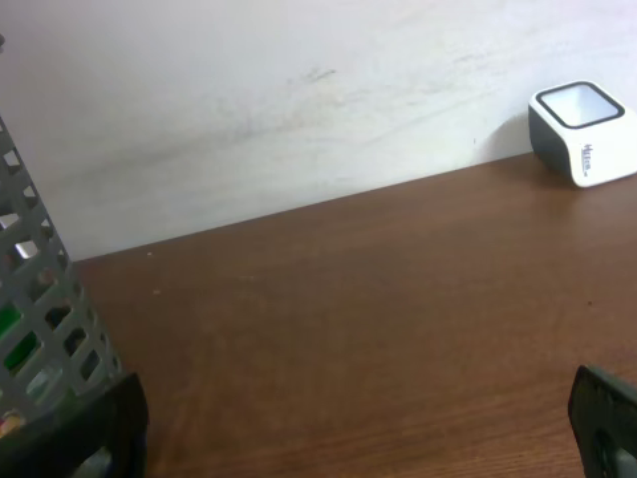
the grey basket at pixel (4, 267) from gripper fingertips - 0.24 m
